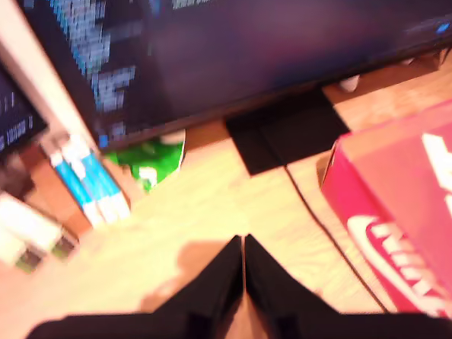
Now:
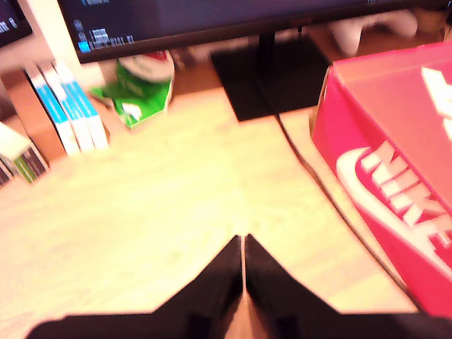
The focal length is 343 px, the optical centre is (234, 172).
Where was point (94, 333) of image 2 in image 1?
on the gripper
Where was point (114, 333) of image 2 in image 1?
on the gripper
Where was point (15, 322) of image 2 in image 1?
out of view
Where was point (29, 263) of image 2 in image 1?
out of view
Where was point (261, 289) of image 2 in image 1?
on the gripper
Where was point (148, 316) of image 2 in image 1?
on the gripper
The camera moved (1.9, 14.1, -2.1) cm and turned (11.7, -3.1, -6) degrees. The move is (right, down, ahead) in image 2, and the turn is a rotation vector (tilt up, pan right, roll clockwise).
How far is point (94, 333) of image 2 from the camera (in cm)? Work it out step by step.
In image 1: it moves with the camera, so can't triangulate
Depth by eye ≈ 5.5 cm
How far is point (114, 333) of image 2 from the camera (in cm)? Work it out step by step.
In image 1: it moves with the camera, so can't triangulate
Depth by eye ≈ 5.5 cm
